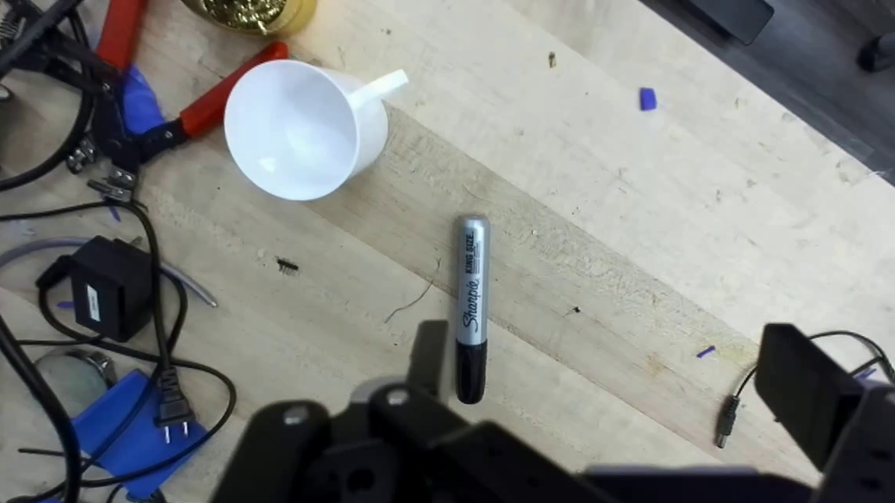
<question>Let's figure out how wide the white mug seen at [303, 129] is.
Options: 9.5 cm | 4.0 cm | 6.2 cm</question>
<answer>9.5 cm</answer>
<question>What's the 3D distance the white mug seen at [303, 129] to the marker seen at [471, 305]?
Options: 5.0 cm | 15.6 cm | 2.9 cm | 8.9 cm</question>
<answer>15.6 cm</answer>
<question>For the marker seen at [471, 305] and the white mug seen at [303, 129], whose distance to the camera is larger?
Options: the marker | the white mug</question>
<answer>the marker</answer>
